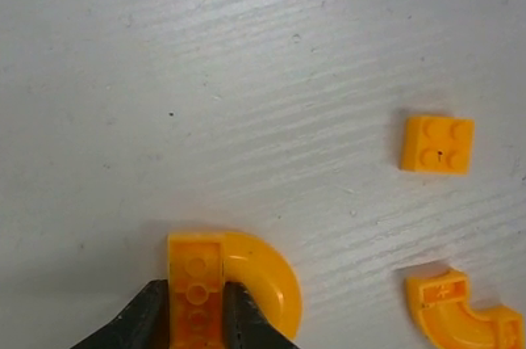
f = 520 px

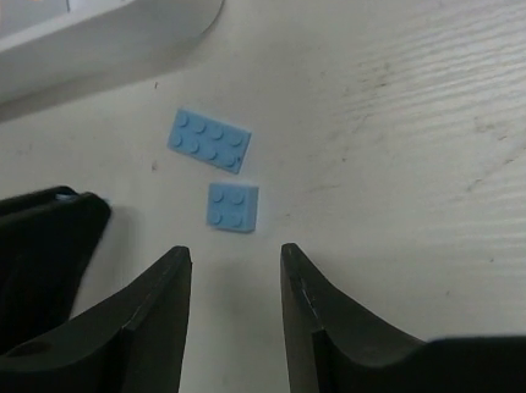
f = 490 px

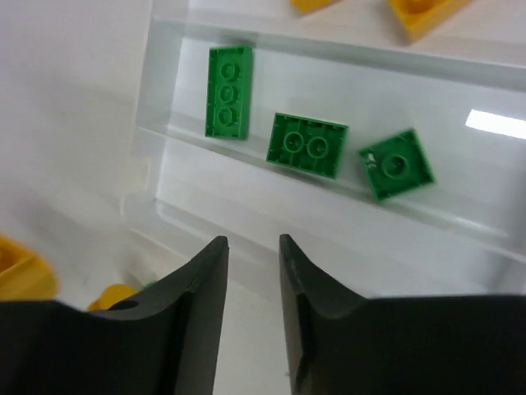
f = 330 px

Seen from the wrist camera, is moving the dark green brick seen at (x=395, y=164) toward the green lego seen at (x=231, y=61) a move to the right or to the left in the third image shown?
Left
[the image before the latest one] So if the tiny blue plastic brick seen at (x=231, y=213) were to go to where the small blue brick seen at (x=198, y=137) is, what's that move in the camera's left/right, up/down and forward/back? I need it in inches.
Left: 0.5 inches, then up: 1.1 inches, then forward: 0.4 inches
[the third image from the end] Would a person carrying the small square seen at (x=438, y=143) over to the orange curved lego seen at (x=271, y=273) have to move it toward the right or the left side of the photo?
Left
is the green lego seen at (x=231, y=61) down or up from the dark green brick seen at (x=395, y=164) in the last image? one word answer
Up
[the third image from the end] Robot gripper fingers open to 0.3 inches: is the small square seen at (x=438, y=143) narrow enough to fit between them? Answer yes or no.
No
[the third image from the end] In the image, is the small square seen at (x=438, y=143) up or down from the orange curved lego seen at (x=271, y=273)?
Up
